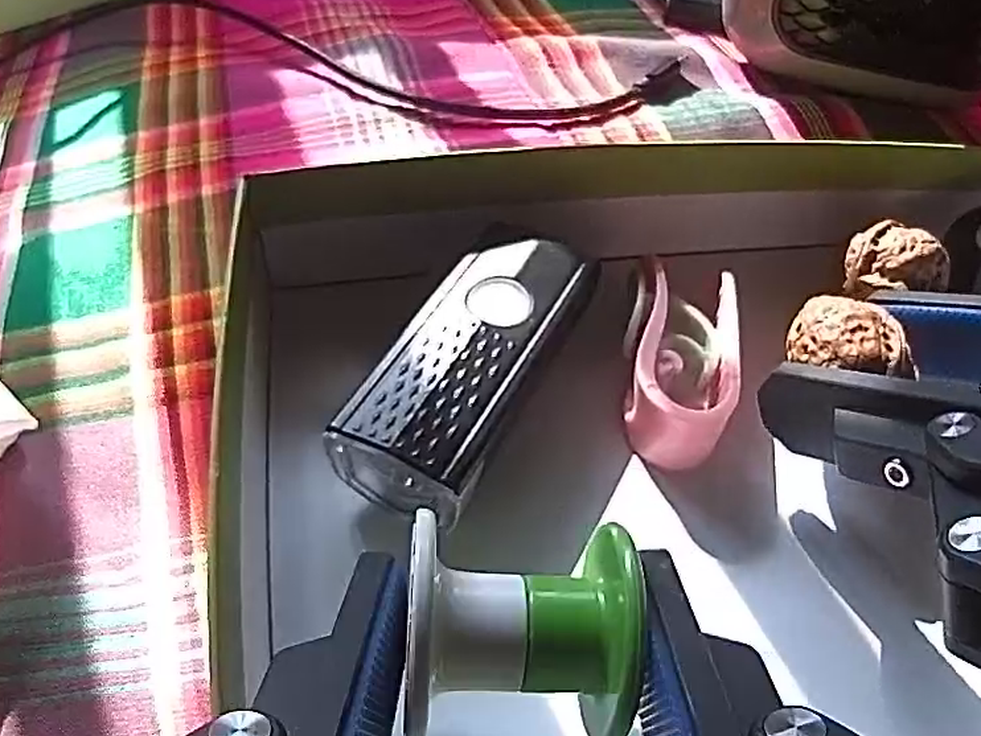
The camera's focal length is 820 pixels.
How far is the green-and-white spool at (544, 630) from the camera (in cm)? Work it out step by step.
Actual size: about 3.0 cm
Edge pixels: (407, 626), (644, 633)
Size in pixels = sqrt((644 - 407)^2 + (633 - 626)^2) = 237 px
Distance = focal length * actual size / size in pixels = 820 * 3.0 / 237 = 10.4 cm
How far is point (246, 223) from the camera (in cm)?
16.2
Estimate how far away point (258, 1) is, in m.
0.29
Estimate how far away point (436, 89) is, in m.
0.25
